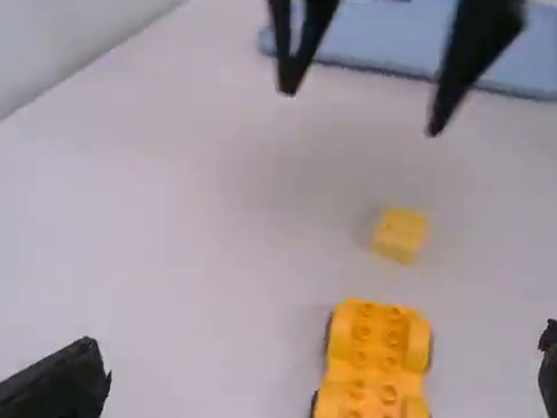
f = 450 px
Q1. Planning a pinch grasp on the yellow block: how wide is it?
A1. It's about 36 mm across.

